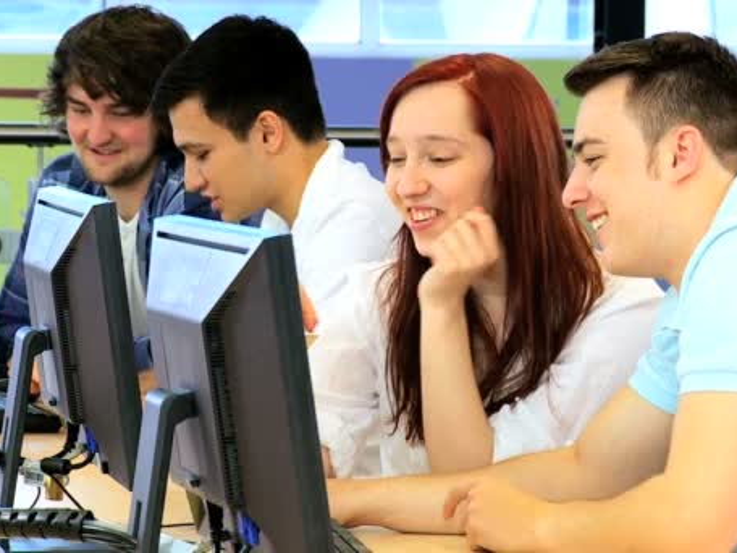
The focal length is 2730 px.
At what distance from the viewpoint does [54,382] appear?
332 centimetres

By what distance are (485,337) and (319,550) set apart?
131cm

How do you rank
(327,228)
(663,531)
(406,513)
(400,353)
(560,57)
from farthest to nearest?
(560,57) > (327,228) > (400,353) > (406,513) > (663,531)

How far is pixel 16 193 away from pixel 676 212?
11.8 ft

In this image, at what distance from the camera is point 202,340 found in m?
2.37

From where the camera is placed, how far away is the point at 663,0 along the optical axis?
11.8 metres

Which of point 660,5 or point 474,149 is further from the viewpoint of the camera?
point 660,5

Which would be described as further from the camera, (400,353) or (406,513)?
(400,353)

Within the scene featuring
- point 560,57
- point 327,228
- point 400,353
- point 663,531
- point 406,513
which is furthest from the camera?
point 560,57

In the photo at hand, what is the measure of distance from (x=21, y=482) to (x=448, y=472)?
2.45 feet

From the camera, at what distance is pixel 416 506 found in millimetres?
2973

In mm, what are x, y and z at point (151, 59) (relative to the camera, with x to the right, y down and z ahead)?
(-388, -388, 4875)

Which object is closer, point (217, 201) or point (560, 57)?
point (217, 201)

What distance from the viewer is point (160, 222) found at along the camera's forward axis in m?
2.64

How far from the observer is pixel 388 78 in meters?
11.1

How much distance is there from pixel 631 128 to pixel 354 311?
2.79 ft

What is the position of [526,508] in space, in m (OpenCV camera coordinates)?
(0.16, 0.23, 2.74)

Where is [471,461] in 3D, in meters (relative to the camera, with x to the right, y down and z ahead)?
(0.13, 0.23, 3.34)

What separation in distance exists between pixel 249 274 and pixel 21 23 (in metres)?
10.2

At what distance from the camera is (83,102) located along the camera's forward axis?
485 cm

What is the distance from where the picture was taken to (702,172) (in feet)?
9.13

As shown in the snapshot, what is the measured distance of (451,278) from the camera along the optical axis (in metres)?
3.37

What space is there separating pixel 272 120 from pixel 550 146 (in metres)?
1.05
